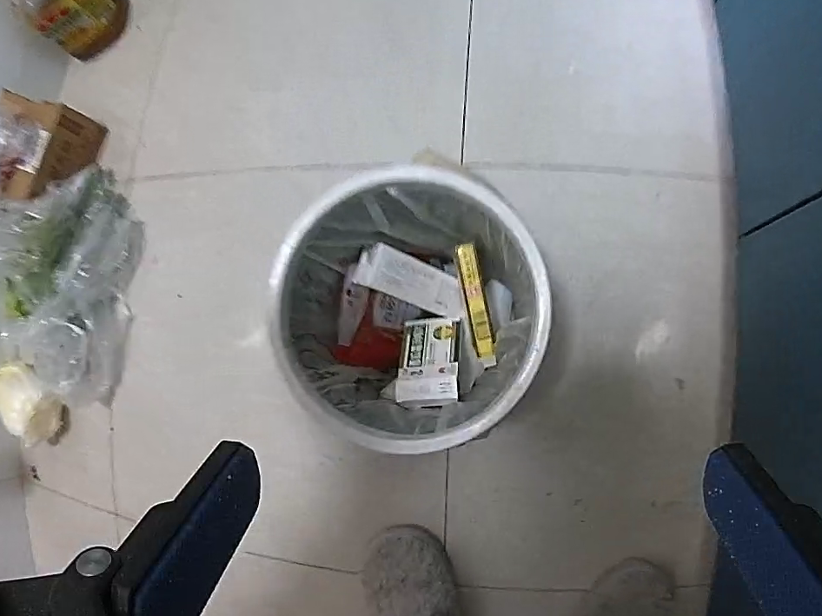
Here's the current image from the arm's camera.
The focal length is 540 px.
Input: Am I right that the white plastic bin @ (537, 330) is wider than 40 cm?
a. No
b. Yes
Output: a
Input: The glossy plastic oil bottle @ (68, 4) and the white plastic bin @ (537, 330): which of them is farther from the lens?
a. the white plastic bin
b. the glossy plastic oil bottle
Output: b
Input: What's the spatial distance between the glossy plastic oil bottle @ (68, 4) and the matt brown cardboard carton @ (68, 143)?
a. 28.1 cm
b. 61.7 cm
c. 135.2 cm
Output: a
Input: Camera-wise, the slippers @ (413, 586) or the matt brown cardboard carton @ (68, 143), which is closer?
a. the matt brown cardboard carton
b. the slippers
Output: b
